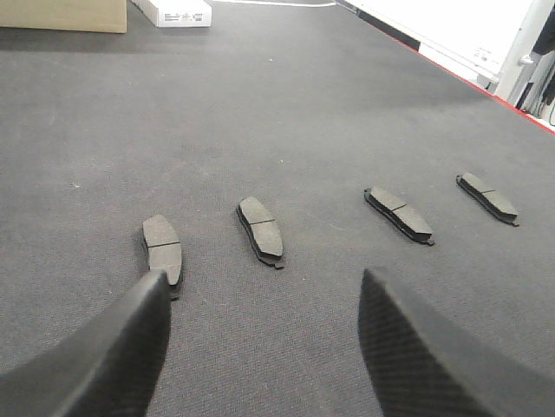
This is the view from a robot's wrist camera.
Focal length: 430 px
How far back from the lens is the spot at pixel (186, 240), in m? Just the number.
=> 0.473
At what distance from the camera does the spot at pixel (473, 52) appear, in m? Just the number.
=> 1.082
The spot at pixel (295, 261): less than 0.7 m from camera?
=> Yes.
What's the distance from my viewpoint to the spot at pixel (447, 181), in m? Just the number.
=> 0.661
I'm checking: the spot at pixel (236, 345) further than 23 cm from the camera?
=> Yes.
